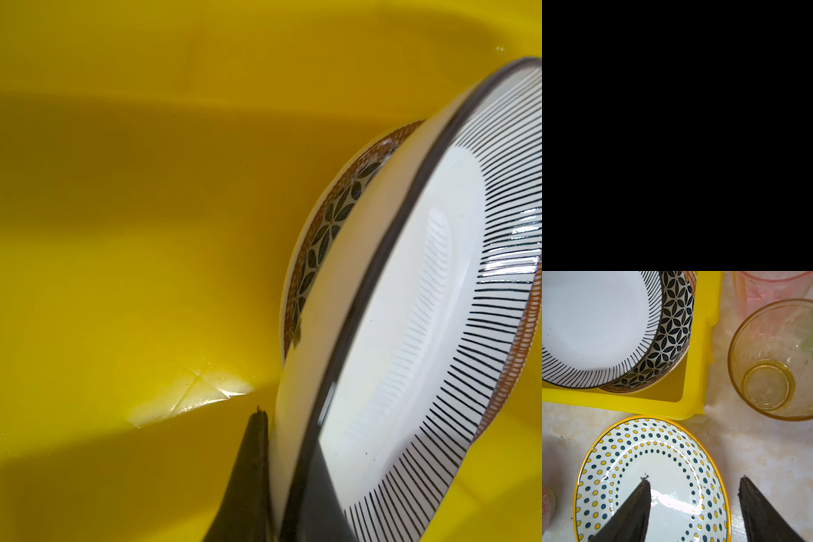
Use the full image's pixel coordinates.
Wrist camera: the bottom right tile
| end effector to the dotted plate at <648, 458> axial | 98 mm |
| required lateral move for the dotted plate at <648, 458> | Left |
